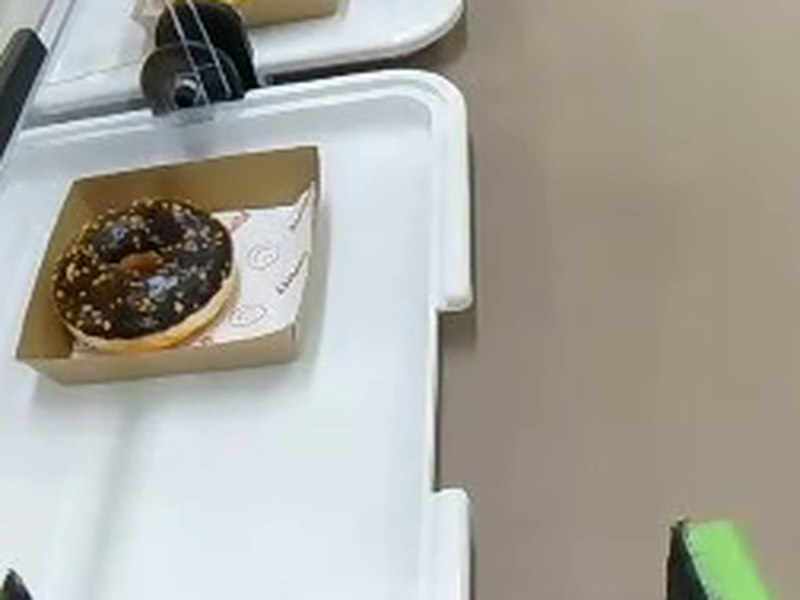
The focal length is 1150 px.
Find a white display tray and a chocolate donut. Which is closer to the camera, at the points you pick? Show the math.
White display tray: pixel (401, 4), depth ≈ 70.7 cm
Chocolate donut: pixel (147, 271), depth ≈ 56.4 cm
Depths: 56.4 < 70.7
Closer: chocolate donut
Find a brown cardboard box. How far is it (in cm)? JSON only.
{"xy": [255, 179], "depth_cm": 60.6}
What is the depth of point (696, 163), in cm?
55.6
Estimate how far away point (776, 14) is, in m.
0.622
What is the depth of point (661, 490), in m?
0.434
